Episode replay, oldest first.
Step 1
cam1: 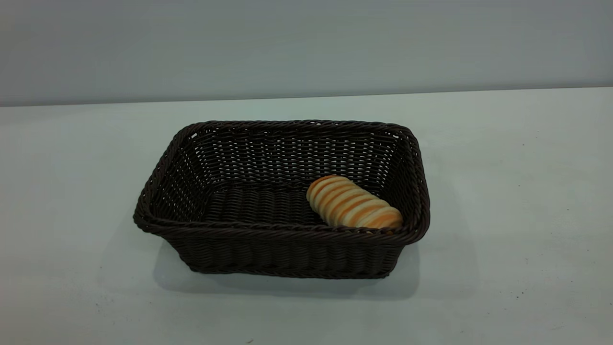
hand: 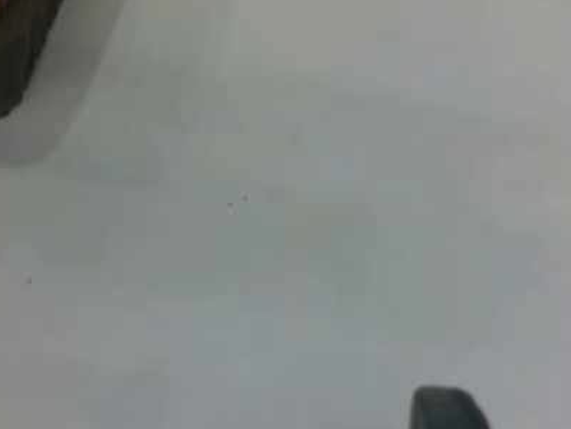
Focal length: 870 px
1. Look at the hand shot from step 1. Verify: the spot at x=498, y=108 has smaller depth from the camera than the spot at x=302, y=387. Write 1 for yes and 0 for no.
0
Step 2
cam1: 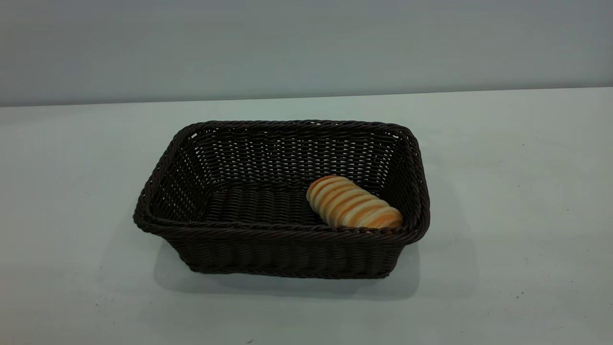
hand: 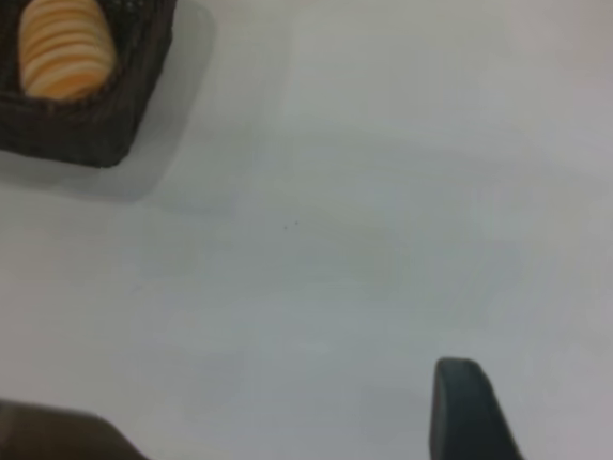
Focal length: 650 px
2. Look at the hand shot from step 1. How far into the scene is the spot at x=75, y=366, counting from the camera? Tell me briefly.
Maybe 42.6 cm.
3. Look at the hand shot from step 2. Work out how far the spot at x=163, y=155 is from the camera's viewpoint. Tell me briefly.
Looks like 49.5 cm.
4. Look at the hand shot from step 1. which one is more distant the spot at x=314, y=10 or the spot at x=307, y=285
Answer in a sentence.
The spot at x=314, y=10, it's more distant.
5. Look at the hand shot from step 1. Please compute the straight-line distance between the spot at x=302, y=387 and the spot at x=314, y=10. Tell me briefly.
Best guess: 23.1 cm.
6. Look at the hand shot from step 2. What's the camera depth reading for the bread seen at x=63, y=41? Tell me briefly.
44.3 cm from the camera.
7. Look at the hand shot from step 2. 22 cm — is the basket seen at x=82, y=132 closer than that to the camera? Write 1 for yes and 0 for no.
0
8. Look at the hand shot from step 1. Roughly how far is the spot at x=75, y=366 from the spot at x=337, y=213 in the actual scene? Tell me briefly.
Estimated: 15.9 cm.
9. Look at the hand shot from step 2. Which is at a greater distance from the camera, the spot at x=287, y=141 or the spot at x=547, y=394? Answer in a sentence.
The spot at x=287, y=141 is the farther one.
